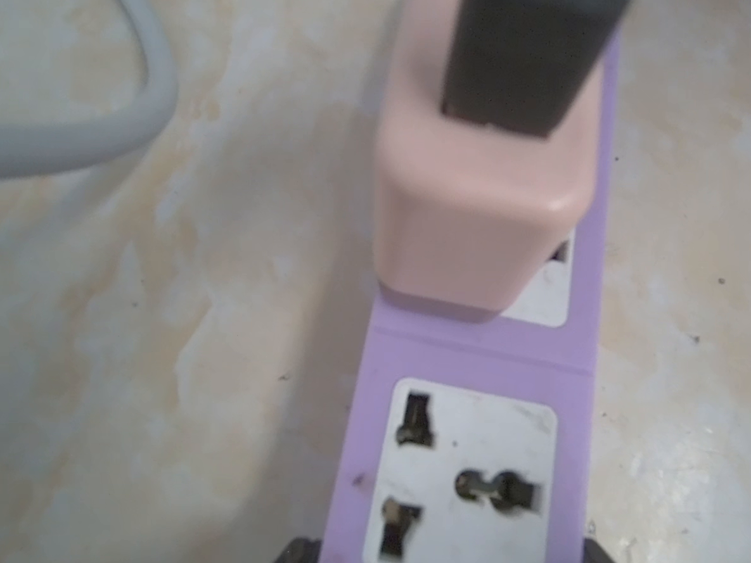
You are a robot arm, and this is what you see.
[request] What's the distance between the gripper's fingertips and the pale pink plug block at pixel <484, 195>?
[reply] Close to 7.4 centimetres.
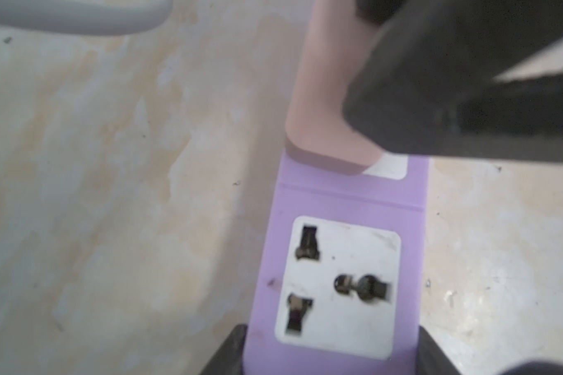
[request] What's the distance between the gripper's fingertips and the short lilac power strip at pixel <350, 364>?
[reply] Close to 2.8 centimetres.
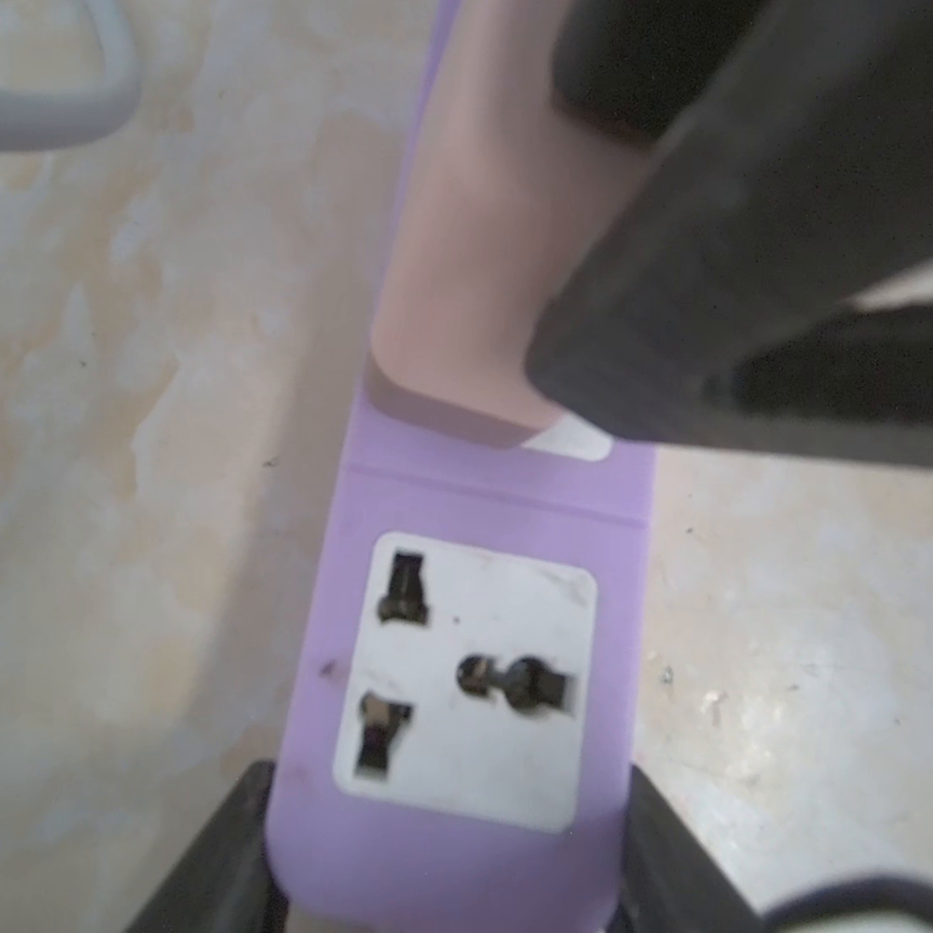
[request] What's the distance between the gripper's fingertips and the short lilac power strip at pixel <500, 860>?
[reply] Close to 3.0 centimetres.
